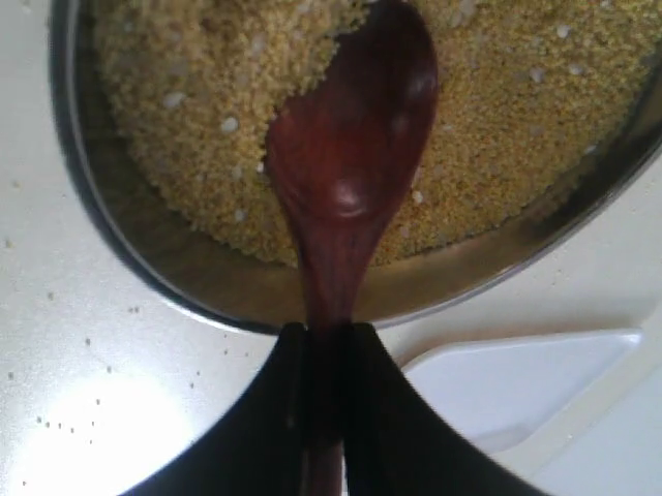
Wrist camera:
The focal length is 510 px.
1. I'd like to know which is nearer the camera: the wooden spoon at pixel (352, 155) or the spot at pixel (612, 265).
wooden spoon at pixel (352, 155)
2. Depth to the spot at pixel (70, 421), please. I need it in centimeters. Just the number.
22.7
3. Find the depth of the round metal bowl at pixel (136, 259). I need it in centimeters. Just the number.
9.1
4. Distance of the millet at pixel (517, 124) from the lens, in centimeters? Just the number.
13.3
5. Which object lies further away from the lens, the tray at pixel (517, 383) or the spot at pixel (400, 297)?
tray at pixel (517, 383)
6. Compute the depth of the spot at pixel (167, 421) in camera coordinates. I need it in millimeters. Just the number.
258
